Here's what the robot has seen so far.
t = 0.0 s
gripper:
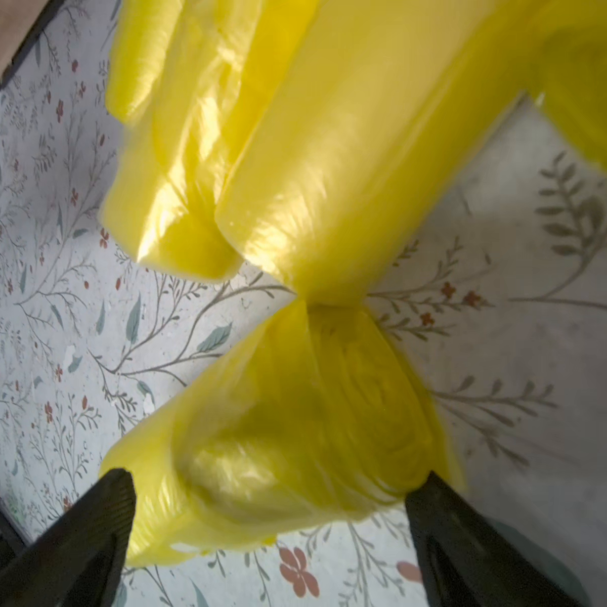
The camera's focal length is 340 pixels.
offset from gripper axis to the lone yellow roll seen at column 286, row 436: 4 mm right; 17 mm up
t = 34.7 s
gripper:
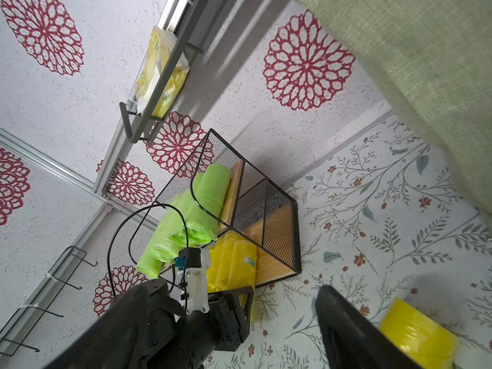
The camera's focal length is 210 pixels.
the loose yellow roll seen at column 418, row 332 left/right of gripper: right
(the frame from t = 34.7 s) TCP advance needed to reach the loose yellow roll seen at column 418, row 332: 46 mm
